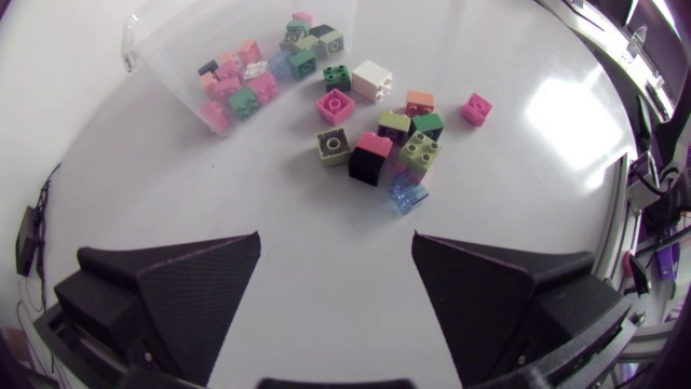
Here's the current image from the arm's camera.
estimated depth of the spot at pixel (257, 245): 10.3 cm
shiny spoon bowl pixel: not in the image
